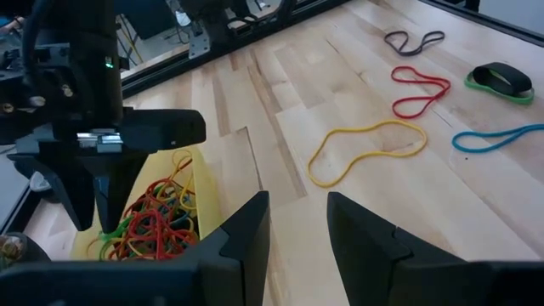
(1) In this image, how far are the gripper's fingertips from the yellow bin at pixel (157, 169)? (Unit: cm) A rough figure will do.
Solution: approx. 27 centimeters
